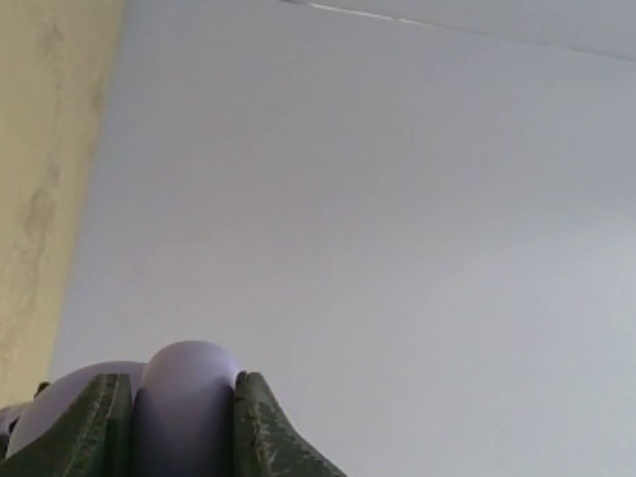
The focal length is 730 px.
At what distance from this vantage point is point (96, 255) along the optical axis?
768 millimetres

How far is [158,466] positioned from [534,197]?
0.788 m

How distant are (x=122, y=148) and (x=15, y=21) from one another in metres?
0.333

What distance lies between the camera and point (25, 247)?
56.5cm

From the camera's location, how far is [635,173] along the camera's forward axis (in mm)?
889

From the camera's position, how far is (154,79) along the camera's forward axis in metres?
0.814

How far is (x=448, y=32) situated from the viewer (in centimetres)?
88.4

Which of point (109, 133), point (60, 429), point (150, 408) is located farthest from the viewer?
point (109, 133)

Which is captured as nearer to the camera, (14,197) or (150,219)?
(14,197)

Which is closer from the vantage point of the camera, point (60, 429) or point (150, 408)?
point (60, 429)

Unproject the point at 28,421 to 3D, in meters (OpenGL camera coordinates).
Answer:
(-0.061, -0.039, -0.146)

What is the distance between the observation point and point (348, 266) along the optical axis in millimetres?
813

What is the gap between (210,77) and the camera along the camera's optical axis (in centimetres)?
82.6

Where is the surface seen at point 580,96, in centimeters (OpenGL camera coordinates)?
(30.2, 16.4, -89.6)

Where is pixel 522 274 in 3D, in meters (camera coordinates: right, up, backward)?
(0.225, -0.040, -0.844)

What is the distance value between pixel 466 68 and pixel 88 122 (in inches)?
17.32

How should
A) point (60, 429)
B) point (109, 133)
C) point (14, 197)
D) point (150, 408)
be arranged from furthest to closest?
point (109, 133)
point (14, 197)
point (150, 408)
point (60, 429)

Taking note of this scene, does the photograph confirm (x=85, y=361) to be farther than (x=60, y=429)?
Yes

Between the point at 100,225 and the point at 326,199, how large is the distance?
0.252 metres

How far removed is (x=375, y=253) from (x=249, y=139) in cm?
18.9

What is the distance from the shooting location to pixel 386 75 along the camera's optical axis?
0.861m

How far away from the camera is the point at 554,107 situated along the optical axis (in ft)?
2.910

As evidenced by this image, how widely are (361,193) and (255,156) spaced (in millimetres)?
126
